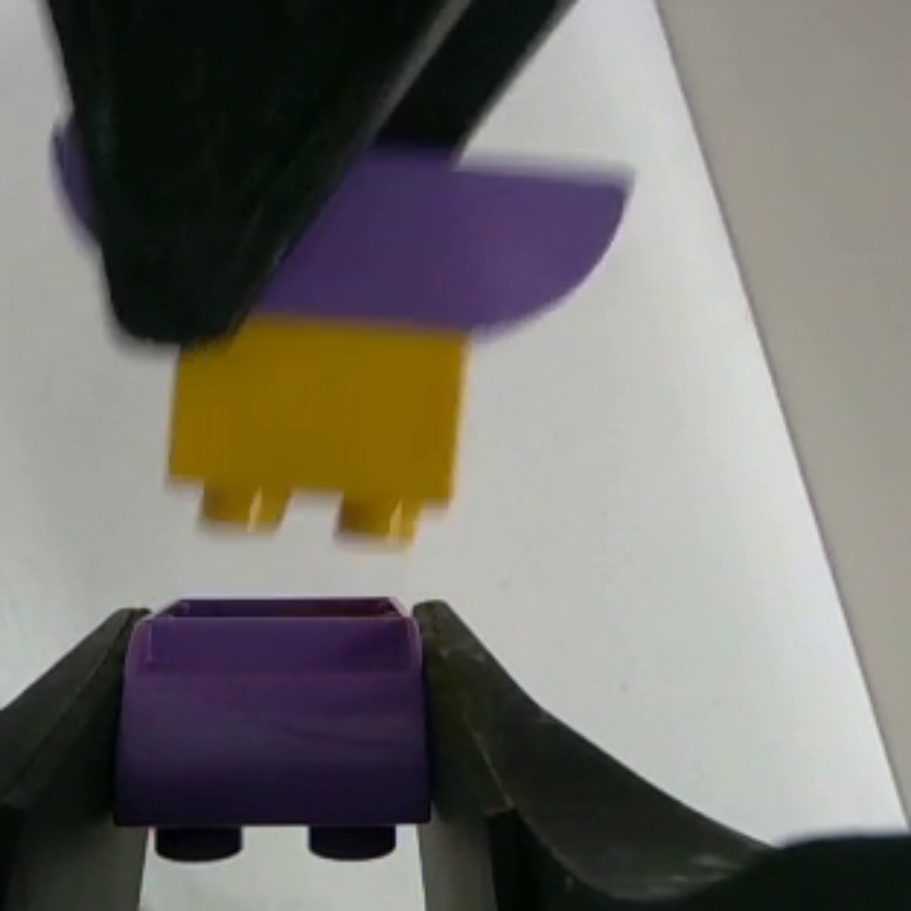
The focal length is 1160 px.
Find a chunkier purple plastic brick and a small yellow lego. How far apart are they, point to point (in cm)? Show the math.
Chunkier purple plastic brick: pixel (426, 240), depth ≈ 12.6 cm
Small yellow lego: pixel (292, 408), depth ≈ 12.7 cm
Offset across the image ≈ 2.3 cm
Depth offset = 12.7 − 12.6 = 0.1 cm
Straight-line distance = √(offset across the image² + depth offset²) = √(2.3² + 0.1²) = 2.3 cm
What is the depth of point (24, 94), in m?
0.397
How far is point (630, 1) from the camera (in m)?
0.572
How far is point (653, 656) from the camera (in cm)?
51.0
